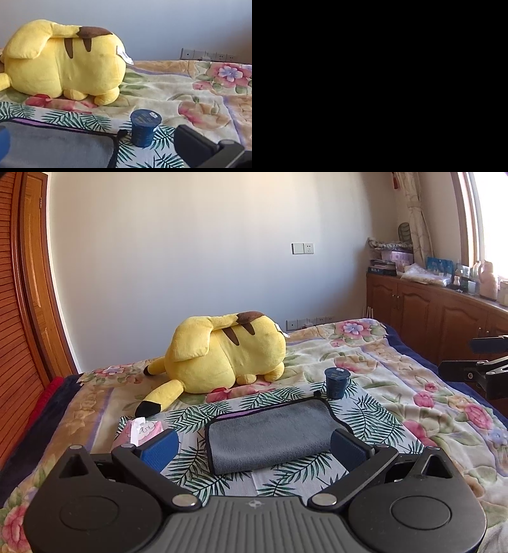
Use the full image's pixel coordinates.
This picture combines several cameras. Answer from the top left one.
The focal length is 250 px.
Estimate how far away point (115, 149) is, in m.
0.502
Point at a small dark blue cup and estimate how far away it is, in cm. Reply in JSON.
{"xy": [143, 125], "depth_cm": 50.2}
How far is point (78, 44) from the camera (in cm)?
73.0
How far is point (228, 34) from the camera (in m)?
1.544
